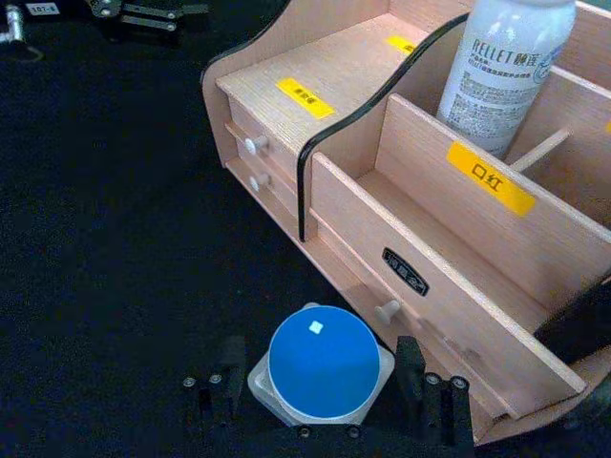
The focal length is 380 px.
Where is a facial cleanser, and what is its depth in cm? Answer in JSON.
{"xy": [505, 66], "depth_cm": 16.8}
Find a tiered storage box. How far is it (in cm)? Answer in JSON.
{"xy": [458, 259], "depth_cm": 22.1}
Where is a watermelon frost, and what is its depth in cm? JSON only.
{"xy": [323, 361], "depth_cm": 17.7}
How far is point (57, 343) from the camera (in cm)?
23.9
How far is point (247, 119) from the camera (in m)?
0.259
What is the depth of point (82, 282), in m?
0.263
